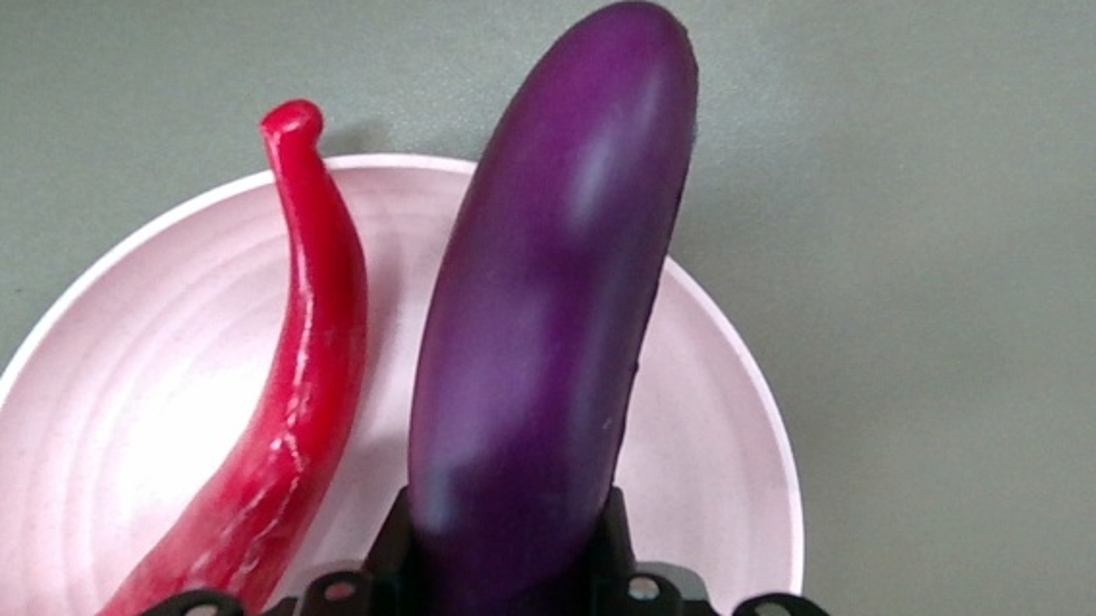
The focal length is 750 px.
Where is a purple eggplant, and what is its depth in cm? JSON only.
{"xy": [560, 236], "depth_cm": 12.0}
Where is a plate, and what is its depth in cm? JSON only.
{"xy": [128, 392], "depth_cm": 18.3}
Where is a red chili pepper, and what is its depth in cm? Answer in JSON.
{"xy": [234, 541], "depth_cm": 16.8}
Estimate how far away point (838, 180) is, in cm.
20.7
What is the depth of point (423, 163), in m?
0.169
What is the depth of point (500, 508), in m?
0.123
